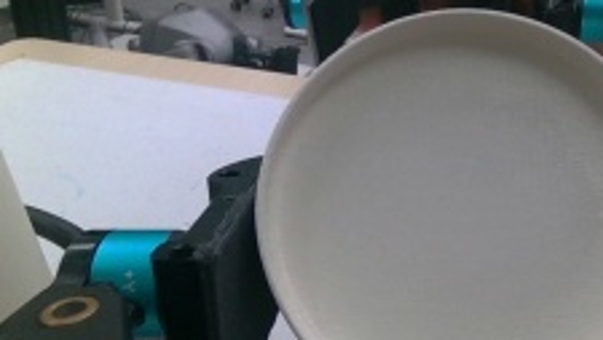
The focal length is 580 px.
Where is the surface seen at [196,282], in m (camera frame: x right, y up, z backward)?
(-0.012, -0.013, -0.071)

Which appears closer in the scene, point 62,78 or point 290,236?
point 290,236

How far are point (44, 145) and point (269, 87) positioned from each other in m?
0.222

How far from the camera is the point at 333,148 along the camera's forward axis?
7.7cm

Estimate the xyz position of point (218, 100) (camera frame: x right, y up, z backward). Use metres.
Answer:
(-0.075, 0.065, -0.568)

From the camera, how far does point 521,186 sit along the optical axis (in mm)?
75

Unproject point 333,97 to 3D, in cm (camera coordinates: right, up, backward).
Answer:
(0.4, 0.9, -7.6)

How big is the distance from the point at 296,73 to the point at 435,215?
2.007 metres

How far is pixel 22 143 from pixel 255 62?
1.643 meters

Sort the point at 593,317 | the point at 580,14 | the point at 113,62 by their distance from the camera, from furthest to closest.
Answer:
the point at 113,62 > the point at 580,14 > the point at 593,317

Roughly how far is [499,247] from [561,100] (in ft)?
0.070

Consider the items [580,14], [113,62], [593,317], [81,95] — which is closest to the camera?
[593,317]

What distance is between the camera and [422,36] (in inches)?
2.93

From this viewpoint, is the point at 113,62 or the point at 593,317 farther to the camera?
the point at 113,62

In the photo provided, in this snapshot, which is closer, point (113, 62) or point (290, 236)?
point (290, 236)

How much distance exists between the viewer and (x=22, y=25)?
4.528 feet

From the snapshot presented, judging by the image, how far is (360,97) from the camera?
77 millimetres

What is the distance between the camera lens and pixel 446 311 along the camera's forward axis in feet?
0.240

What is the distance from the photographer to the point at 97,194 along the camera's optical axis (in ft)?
1.363

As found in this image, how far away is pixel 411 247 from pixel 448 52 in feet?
0.086

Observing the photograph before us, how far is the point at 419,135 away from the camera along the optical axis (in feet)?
0.251

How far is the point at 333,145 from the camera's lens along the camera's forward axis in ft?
0.254

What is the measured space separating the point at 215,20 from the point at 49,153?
66.32 inches
